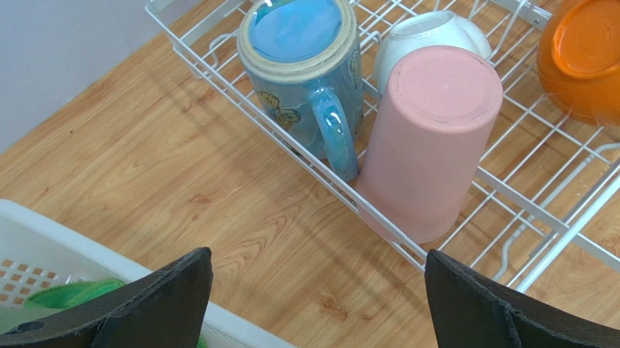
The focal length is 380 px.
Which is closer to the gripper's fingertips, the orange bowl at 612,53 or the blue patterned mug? The blue patterned mug
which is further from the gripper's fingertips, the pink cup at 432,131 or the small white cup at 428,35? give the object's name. The small white cup
